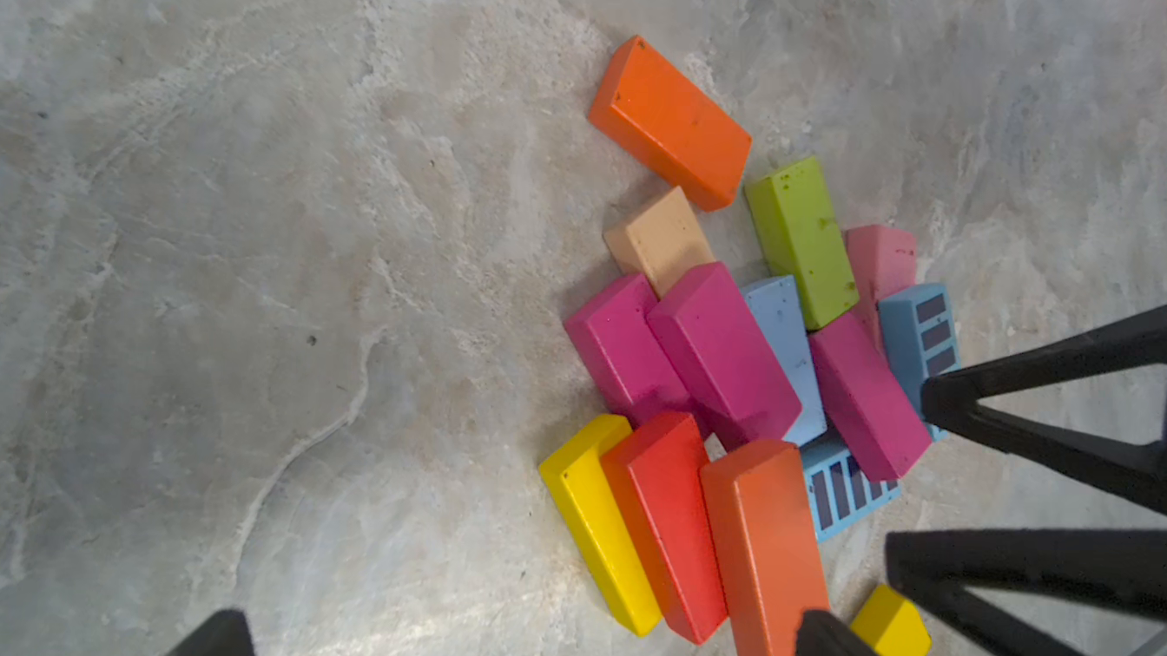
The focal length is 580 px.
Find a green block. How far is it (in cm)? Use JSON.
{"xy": [789, 200], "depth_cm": 23.1}
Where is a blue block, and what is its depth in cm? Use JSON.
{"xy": [772, 298], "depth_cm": 22.4}
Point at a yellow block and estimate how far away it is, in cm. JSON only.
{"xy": [575, 479], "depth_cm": 18.0}
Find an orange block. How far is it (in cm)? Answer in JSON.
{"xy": [656, 114], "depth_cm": 20.3}
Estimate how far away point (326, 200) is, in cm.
16.6
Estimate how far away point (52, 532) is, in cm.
13.5
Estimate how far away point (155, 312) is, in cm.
14.6
